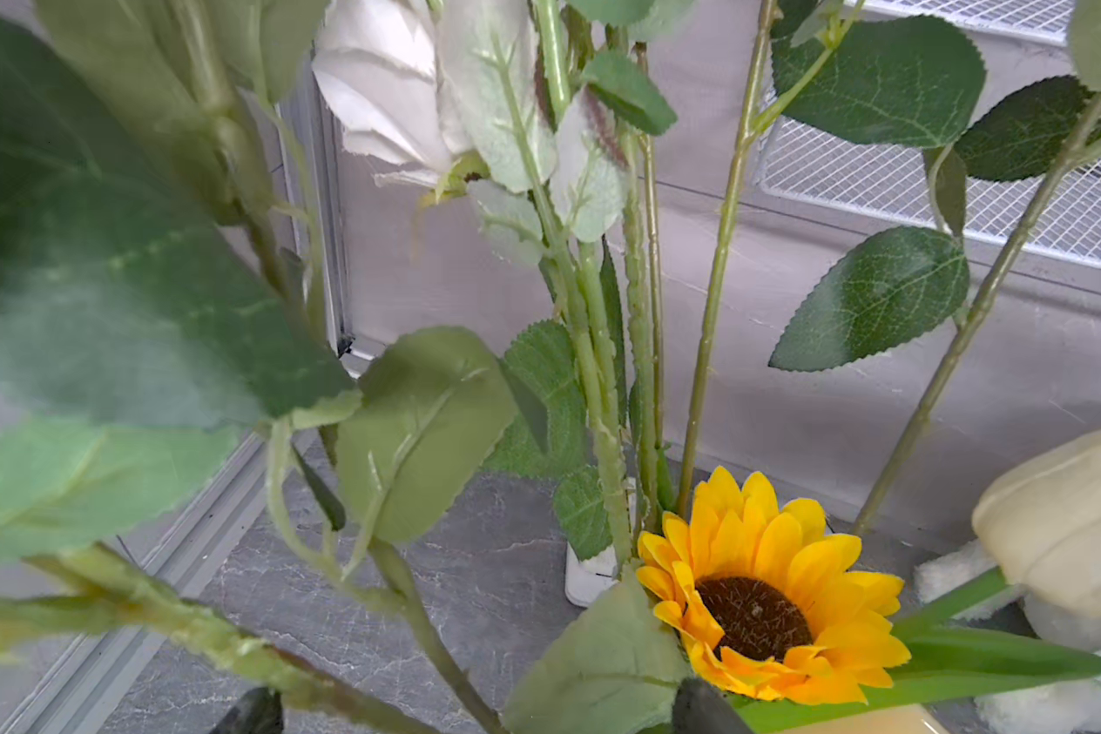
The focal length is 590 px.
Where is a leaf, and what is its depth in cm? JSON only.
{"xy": [892, 291], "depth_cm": 16.8}
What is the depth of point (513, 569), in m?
0.464
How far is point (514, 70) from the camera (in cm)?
11.5
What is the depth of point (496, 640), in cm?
42.6
